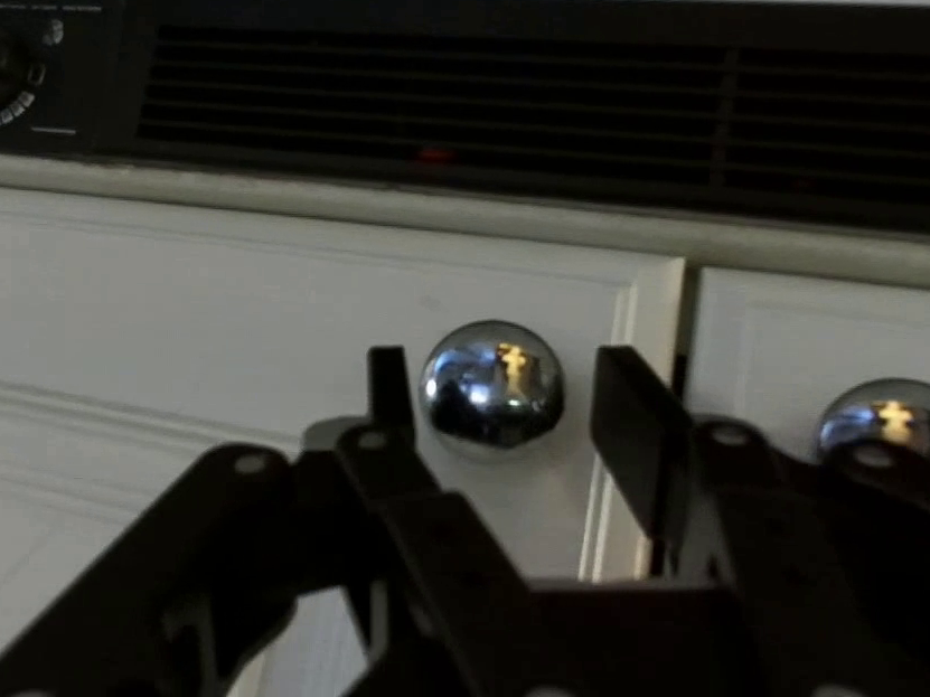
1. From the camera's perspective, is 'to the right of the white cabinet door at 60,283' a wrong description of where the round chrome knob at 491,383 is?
no
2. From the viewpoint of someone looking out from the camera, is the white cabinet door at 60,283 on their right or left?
left
